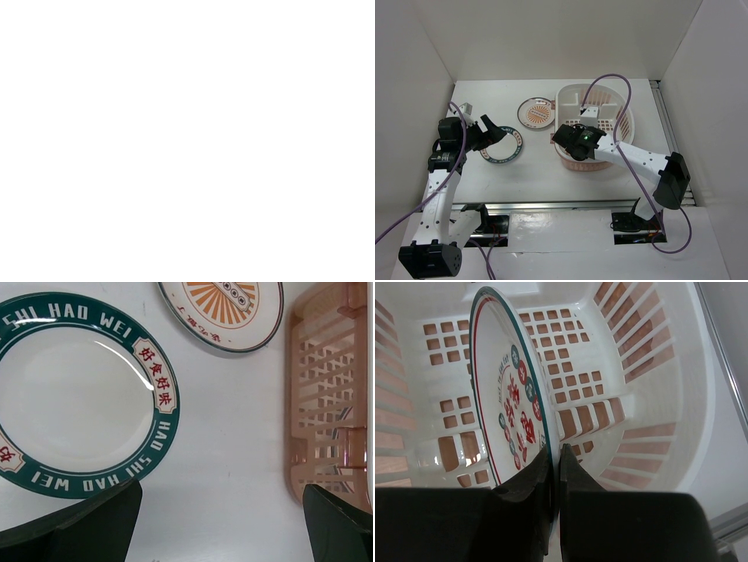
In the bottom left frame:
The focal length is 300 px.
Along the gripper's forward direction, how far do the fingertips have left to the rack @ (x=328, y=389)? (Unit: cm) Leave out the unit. 21.9
